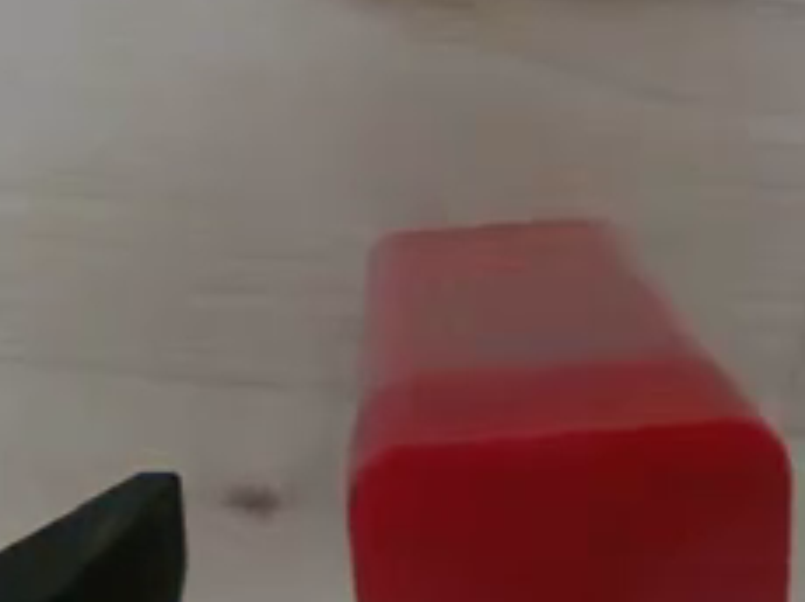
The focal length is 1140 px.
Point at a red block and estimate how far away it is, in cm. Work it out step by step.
Location: (579, 575)
Edges: (355, 573), (789, 573)
Apparent size = 789 - 355 = 434 px
Actual size: about 2.6 cm
Distance = focal length * actual size / apparent size = 1140 * 2.6 / 434 = 6.8 cm
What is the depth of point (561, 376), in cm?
7.5
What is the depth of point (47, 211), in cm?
12.2
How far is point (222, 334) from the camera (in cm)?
12.7
